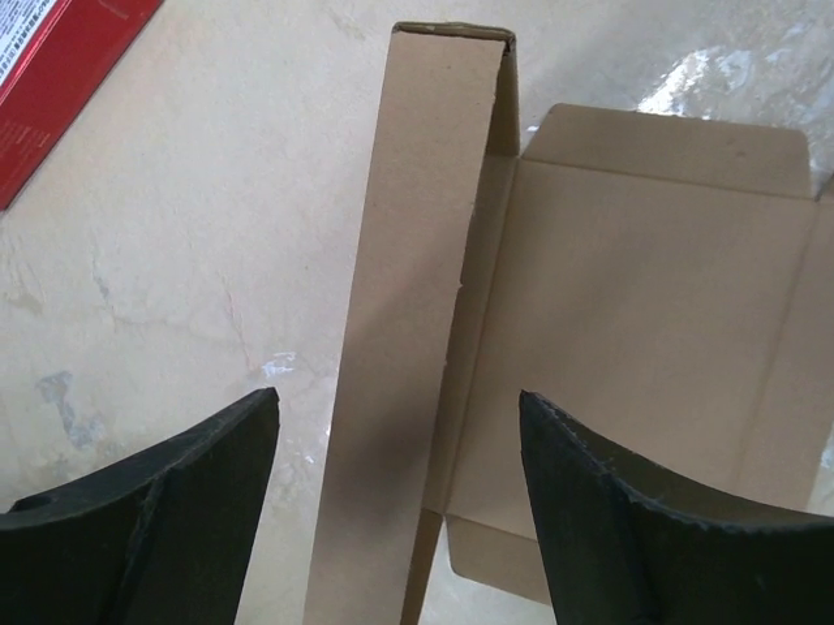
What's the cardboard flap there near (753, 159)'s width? 2.8 cm.
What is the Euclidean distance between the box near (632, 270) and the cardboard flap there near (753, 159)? 7.0 cm.
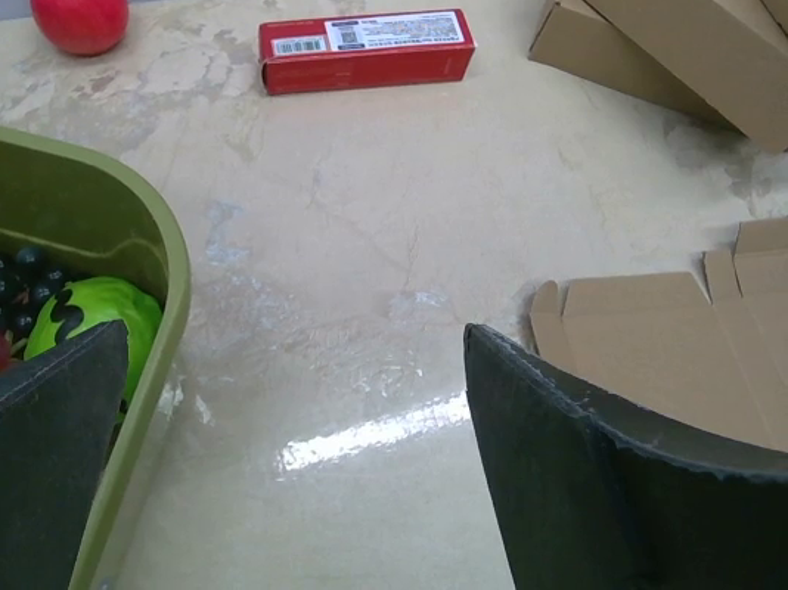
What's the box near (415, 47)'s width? 6.2 cm.
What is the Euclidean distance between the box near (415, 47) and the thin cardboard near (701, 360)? 33.5 cm.
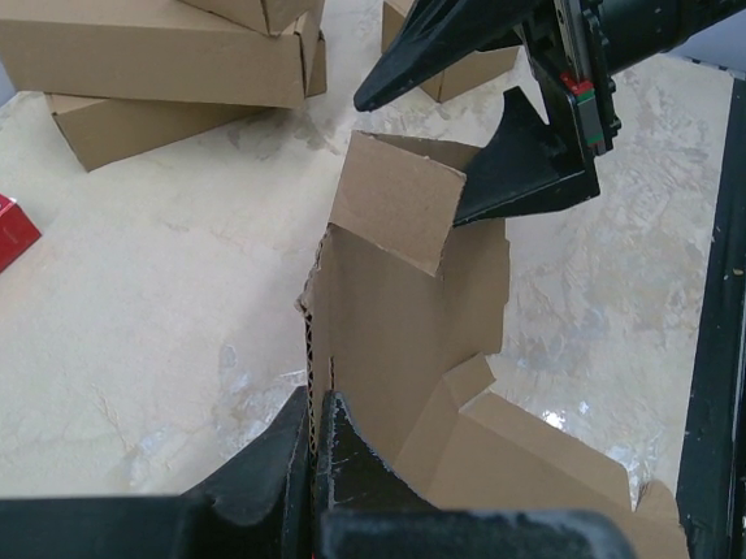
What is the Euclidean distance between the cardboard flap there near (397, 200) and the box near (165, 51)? 35.8 cm.
